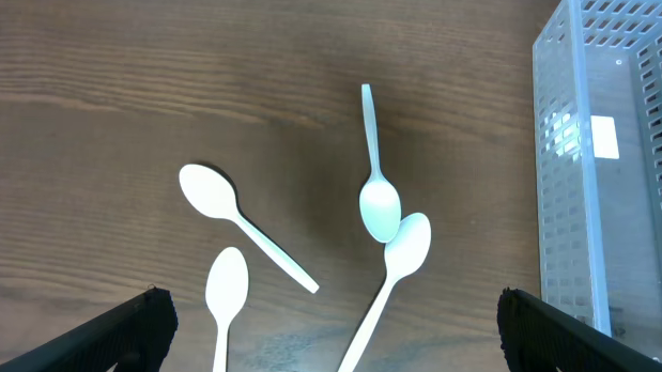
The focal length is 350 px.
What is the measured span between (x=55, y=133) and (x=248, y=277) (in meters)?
0.257

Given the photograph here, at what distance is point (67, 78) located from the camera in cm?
37.7

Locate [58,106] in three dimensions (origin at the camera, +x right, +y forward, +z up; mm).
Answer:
(-290, 367, 85)

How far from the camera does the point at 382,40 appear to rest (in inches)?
15.04

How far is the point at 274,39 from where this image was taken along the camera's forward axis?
386mm

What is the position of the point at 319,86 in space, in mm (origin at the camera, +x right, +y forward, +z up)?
(-12, 367, 106)

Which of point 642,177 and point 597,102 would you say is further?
point 597,102

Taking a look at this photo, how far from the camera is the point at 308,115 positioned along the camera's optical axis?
1.172ft

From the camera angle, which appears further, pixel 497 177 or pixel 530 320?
pixel 497 177

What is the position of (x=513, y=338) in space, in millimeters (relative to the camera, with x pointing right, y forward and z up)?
(47, 88, -39)

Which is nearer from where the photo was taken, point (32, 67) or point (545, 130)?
point (545, 130)

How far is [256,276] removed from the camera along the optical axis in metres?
0.312

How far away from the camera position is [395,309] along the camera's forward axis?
30.2 centimetres

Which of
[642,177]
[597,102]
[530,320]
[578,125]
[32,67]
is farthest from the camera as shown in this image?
[32,67]

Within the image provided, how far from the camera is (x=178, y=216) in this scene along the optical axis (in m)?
0.330

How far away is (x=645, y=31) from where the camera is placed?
33.7cm

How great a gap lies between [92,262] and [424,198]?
1.032 ft

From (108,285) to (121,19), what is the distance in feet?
0.980

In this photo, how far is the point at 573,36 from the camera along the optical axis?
285 millimetres

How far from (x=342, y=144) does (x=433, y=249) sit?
13.2 cm

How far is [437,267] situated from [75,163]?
369 mm

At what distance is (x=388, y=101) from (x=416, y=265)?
0.168 m

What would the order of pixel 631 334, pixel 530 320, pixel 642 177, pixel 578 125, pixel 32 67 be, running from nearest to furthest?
1. pixel 530 320
2. pixel 578 125
3. pixel 631 334
4. pixel 642 177
5. pixel 32 67
